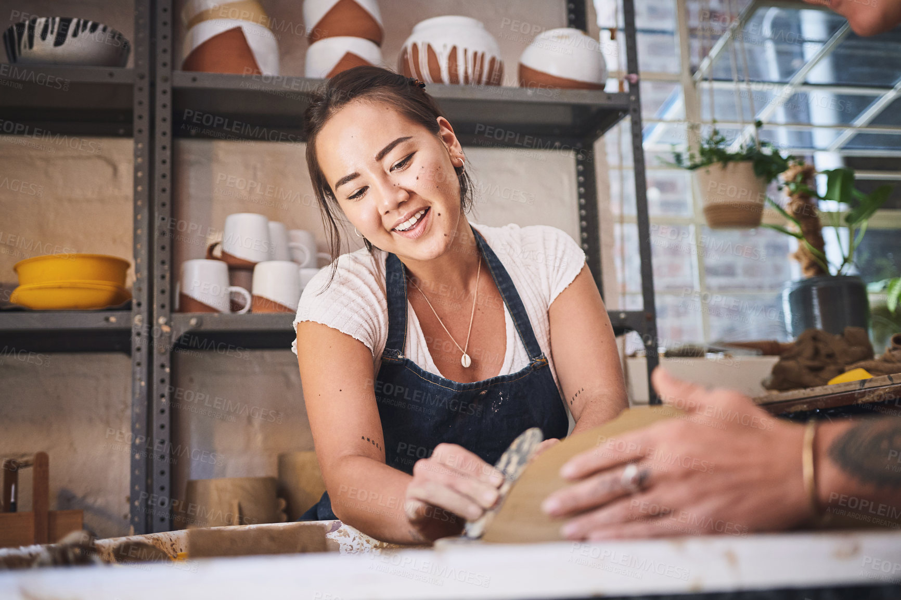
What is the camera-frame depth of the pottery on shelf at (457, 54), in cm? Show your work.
Opposite edges: (398, 58), (503, 62)
Actual span across the view ≈ 26.7 cm
Span in the image = √((503 - 398)² + (62 - 58)²) = 105 px
Focal length ≈ 650 px
Distance = focal length × actual span / span in the image = 650 × 26.7 / 105 = 165.3 cm
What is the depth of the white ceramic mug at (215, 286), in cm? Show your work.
Opposite edges: (179, 295), (251, 295)
Actual span across the view ≈ 16.6 cm
Span in the image = 251 - 179 = 72 px
Distance = focal length × actual span / span in the image = 650 × 16.6 / 72 = 149.9 cm
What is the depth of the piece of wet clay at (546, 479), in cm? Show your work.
Opposite edges: (481, 537), (681, 413)
Actual span across the view ≈ 21.6 cm
Span in the image = √((681 - 481)² + (537 - 413)²) = 235 px
Distance = focal length × actual span / span in the image = 650 × 21.6 / 235 = 59.7 cm
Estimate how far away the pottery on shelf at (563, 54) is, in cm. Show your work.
Opposite edges: (519, 62), (605, 62)
Actual span across the view ≈ 23.2 cm
Span in the image = 605 - 519 = 86 px
Distance = focal length × actual span / span in the image = 650 × 23.2 / 86 = 175.3 cm
